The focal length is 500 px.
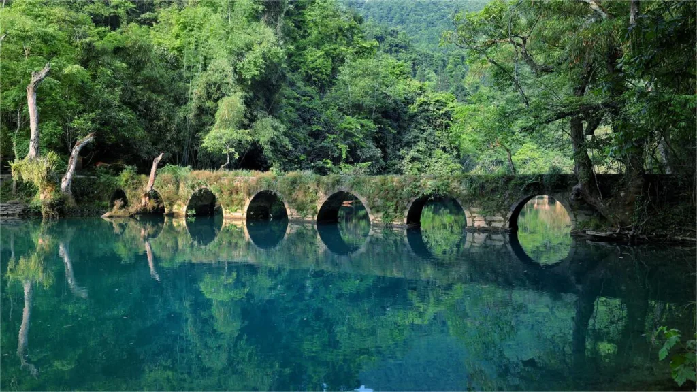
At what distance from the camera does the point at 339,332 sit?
7582mm

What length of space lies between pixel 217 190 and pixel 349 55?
50.0ft

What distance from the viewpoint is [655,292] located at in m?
9.75

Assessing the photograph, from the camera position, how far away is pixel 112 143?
26688mm

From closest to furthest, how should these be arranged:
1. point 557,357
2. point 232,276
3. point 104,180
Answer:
point 557,357 < point 232,276 < point 104,180

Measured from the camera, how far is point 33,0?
23078 millimetres

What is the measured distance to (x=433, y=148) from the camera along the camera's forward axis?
31.8m

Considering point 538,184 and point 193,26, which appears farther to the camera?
point 193,26

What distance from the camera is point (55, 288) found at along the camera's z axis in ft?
33.2

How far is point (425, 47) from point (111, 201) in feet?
120

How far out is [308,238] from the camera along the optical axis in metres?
18.0

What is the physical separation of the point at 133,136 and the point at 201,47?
600 cm

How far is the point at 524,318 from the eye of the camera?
8.24m

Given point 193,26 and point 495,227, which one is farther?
point 193,26

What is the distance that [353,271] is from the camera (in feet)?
40.5

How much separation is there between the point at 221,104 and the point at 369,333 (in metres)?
18.8

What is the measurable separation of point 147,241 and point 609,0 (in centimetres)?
1559

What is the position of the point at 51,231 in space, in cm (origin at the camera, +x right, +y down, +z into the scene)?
(-1106, 130, 1847)

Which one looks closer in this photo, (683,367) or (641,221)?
(683,367)

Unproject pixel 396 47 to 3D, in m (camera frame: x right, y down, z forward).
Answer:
(4.50, -13.88, 46.53)

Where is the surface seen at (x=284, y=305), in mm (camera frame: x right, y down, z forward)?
(-1174, 2006, 9055)

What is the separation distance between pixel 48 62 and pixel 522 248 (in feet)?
65.7

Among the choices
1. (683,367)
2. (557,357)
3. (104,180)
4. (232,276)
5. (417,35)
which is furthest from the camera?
(417,35)
